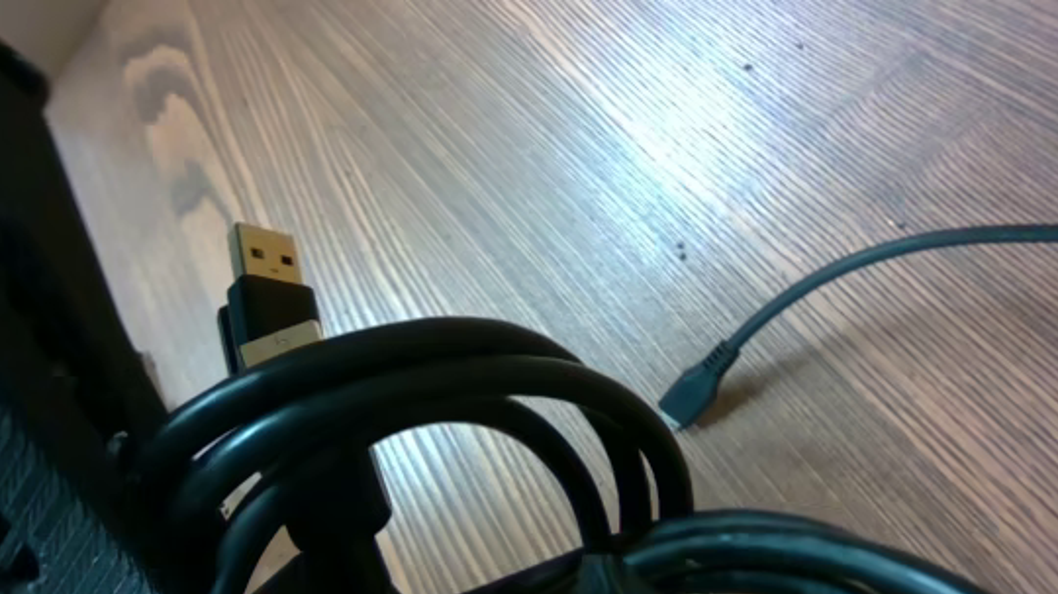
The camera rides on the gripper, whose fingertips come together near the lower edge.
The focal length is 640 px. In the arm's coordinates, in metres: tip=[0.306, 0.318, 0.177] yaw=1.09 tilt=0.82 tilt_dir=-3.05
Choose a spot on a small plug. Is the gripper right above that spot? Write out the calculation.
Small plug: at (690, 395)
Spot straight below the gripper: (525, 570)
Gap right in the image ≈ 0.002 m
Gap up in the image ≈ 0.054 m
Image right, in the arm's axes = (cos(yaw), sin(yaw)) = (cos(1.09), sin(1.09)) = (0.462, 0.887)
Image up, in the arm's axes = (-sin(yaw), cos(yaw)) = (-0.887, 0.462)
Move = gap right * image right + gap up * image up = 0.002 * (0.462, 0.887) + 0.054 * (-0.887, 0.462) = (-0.047, 0.027) m
Goal = tip + move = (0.306, 0.318) + (-0.047, 0.027) = (0.259, 0.345) m
Length of the move = sqrt((-0.047)^2 + 0.027^2) = 0.054 m
Lined up (within 0.02 m)? 0.054 >= 0.02, so no
